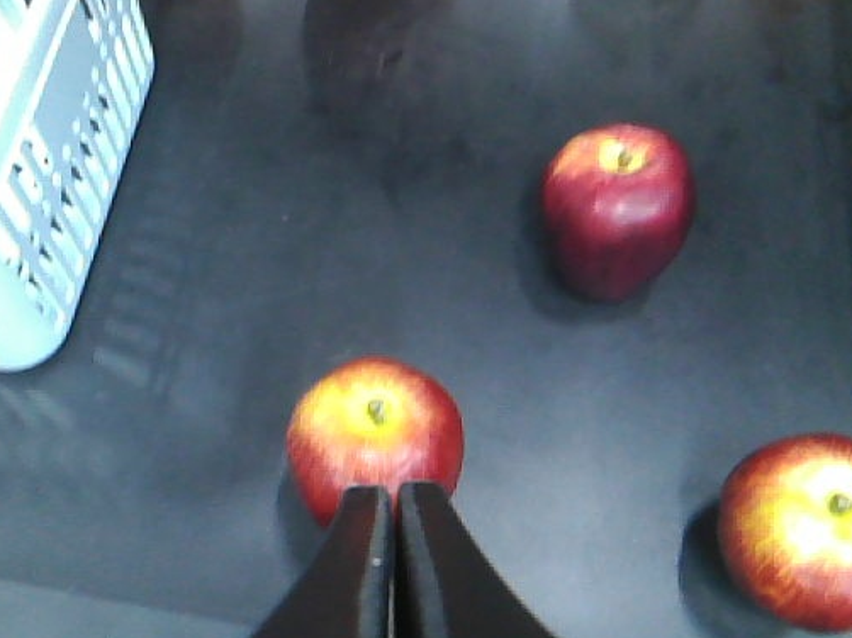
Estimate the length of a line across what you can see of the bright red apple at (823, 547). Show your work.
Physical span ≈ 7.6 cm
Edges: (823, 433), (823, 630)
Span in pixels = 630 - 433 = 197 px
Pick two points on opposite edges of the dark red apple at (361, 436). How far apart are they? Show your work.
Physical span ≈ 7.4 cm
Edges: (289, 455), (458, 411)
Span in pixels = sqrt((458 - 289)^2 + (455 - 411)^2) = 175 px
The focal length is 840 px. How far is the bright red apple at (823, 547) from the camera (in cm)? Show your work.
Distance from the camera = focal length * physical span / span in pixels = 840 * 7.6 / 197 = 32.4 cm
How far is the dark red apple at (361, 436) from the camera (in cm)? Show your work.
Distance from the camera = focal length * physical span / span in pixels = 840 * 7.4 / 175 = 35.5 cm
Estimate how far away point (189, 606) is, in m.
0.387
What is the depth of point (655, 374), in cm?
43.3
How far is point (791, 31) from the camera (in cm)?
53.5
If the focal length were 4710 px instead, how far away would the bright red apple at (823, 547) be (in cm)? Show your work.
Distance from the camera = focal length * physical span / span in pixels = 4710 * 7.6 / 197 = 181.7 cm
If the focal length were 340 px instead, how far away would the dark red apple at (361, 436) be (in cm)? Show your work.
Distance from the camera = focal length * physical span / span in pixels = 340 * 7.4 / 175 = 14.4 cm
